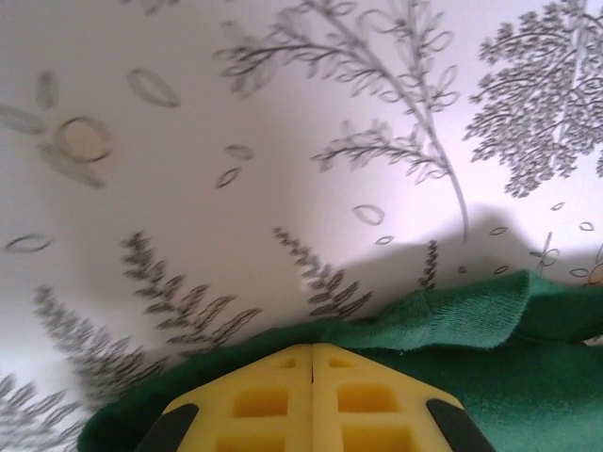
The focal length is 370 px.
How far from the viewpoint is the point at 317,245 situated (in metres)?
0.085

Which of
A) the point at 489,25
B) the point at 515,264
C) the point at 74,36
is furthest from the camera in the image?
the point at 515,264

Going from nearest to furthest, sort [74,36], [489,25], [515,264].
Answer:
1. [74,36]
2. [489,25]
3. [515,264]

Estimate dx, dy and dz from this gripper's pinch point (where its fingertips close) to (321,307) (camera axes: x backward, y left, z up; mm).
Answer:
(0, -3, 14)

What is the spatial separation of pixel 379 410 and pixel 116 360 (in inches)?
2.27

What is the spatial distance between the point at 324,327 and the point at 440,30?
0.071 m

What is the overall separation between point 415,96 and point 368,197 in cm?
2.3

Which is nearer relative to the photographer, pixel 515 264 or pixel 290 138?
pixel 290 138

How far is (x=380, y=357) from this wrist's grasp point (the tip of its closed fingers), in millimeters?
18

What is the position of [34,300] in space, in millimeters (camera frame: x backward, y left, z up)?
(-69, 52, -14)

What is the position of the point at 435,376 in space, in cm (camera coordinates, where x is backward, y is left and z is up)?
(-9.4, -3.4, -3.9)

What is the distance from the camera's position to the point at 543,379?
0.099 meters

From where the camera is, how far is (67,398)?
0.266ft

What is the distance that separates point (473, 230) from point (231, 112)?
0.071 metres

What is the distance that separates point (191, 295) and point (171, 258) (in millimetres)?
10

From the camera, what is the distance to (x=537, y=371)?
10.0cm

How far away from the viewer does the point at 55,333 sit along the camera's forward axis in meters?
0.073

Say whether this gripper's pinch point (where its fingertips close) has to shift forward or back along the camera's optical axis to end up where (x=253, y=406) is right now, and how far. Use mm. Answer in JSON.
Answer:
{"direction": "back", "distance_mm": 21}

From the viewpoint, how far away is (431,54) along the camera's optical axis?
0.073m

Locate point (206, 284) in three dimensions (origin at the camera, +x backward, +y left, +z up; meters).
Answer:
(-0.080, 0.021, -0.013)

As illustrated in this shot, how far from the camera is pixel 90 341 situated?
0.077 m

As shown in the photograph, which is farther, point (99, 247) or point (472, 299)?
point (472, 299)

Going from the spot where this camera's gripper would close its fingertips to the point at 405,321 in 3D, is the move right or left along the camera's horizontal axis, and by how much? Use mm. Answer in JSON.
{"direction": "right", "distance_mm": 23}

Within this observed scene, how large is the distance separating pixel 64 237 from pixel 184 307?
27 mm

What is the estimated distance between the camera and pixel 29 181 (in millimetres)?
60

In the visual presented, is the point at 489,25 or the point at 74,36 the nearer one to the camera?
the point at 74,36

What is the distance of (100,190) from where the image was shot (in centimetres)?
6.4
